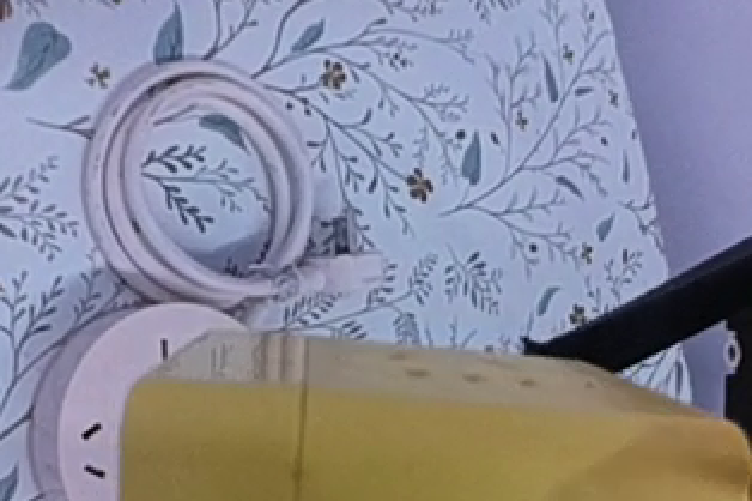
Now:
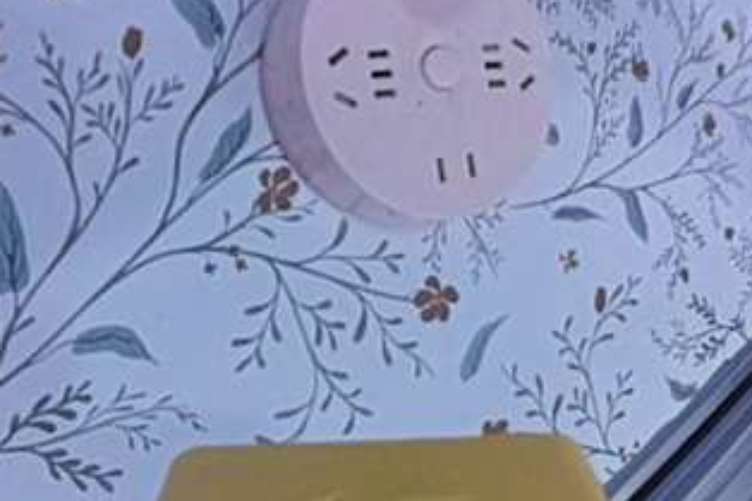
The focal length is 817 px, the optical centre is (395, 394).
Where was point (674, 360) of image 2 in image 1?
out of view
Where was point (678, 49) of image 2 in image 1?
hidden
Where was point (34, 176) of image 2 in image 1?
out of view
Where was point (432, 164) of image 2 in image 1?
out of view
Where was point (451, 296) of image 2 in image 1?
out of view
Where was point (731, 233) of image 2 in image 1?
out of view
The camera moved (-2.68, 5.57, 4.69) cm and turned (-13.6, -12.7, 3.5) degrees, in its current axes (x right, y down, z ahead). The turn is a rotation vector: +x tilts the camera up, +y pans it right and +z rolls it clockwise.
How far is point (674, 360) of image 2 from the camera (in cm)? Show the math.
Same point in image 1: out of view, so can't triangulate
Estimated depth ≈ 37.9 cm
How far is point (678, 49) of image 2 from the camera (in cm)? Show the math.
Same point in image 1: hidden, so can't triangulate
Estimated depth ≈ 35.2 cm
